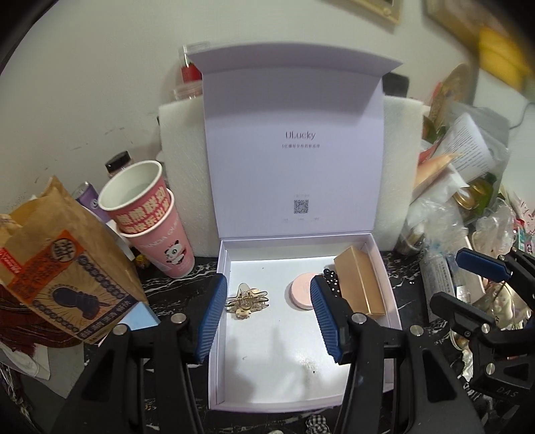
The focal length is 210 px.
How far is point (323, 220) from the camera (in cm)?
27.1
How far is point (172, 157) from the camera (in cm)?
23.4
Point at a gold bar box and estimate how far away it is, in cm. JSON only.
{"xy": [363, 282], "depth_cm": 23.2}
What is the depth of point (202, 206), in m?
0.27
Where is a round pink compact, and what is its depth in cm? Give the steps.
Location: (302, 291)
Opposite edges: (300, 308), (303, 273)
Size in the image = √((303 - 300)² + (308 - 273)²) = 35 px
Real size ≈ 4.8 cm
Depth = focal length × real size / size in the image = 210 × 4.8 / 35 = 28.8 cm
